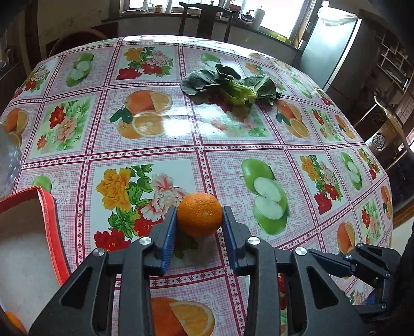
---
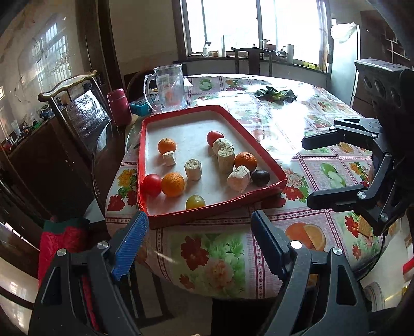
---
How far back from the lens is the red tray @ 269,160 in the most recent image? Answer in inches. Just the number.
9.5
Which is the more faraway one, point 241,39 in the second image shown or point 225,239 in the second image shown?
point 241,39 in the second image shown
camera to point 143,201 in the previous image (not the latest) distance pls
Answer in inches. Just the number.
5.1
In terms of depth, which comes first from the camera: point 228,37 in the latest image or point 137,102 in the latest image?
point 137,102 in the latest image
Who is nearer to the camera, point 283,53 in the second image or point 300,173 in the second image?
point 300,173 in the second image
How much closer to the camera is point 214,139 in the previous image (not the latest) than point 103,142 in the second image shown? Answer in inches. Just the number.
10.7
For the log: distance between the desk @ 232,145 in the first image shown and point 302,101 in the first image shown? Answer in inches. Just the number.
9.9
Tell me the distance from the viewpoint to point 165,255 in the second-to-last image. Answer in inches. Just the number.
2.9
